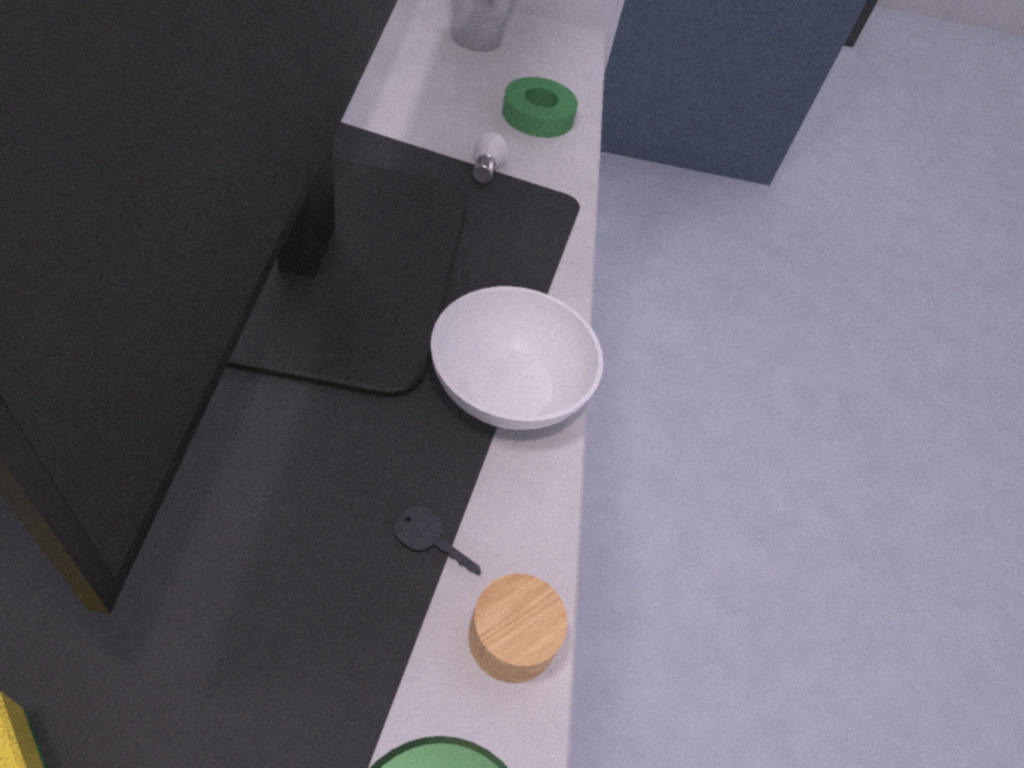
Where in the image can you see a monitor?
(183, 246)

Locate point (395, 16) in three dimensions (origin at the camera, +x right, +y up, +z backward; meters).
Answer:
(-0.120, 0.380, -0.779)

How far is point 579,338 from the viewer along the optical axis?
505 millimetres

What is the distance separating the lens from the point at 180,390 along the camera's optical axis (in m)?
0.295

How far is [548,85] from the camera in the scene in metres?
0.709

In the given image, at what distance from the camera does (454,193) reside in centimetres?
60.4

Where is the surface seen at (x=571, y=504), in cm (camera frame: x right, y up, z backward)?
(3.6, -7.3, -45.9)

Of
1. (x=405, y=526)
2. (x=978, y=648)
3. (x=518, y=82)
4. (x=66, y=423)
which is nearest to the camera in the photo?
(x=66, y=423)

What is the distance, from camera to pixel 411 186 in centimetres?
60.1

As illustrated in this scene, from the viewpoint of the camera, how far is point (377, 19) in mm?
516

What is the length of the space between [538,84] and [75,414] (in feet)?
1.929

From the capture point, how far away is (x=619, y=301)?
153.8cm

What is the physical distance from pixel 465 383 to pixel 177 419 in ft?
0.731

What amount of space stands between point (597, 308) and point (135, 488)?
129.6 centimetres

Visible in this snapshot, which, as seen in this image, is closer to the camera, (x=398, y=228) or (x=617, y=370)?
(x=398, y=228)

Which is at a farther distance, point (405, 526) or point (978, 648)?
point (978, 648)

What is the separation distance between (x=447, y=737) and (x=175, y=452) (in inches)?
6.79

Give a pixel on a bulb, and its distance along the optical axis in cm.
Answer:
[489, 155], 62.1 cm

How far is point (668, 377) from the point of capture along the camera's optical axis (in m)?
1.433
